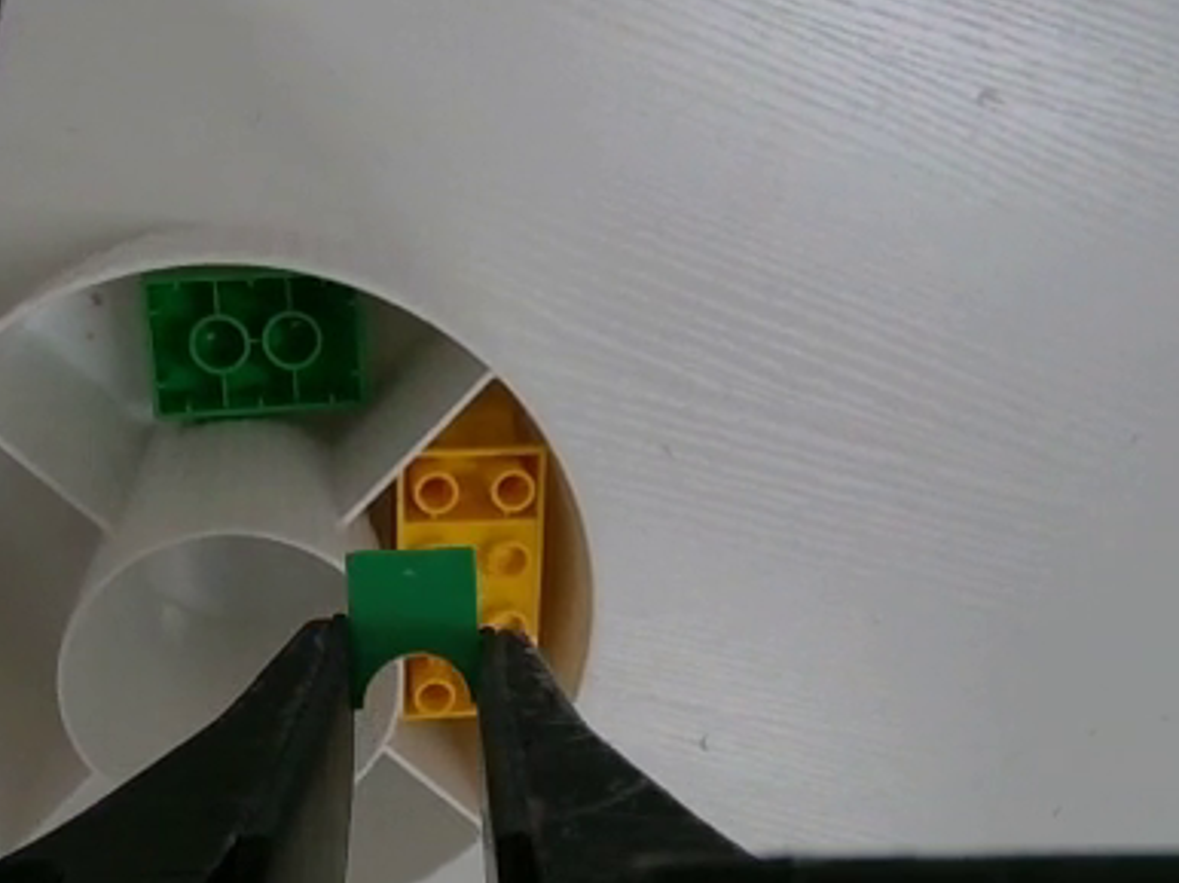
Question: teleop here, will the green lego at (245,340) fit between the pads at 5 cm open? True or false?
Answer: True.

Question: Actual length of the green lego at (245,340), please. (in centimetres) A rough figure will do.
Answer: Roughly 5 cm.

